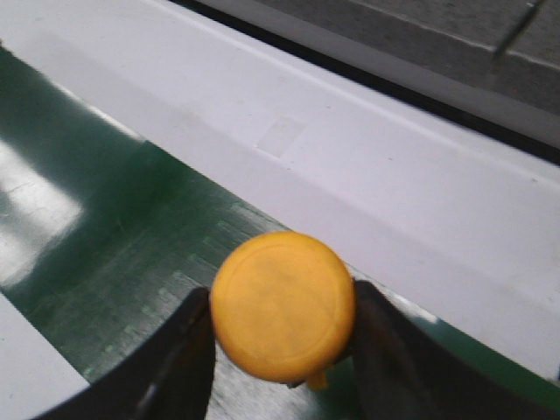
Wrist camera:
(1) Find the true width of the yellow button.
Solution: 1.3 inches
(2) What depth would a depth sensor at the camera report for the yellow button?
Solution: 4.0 inches
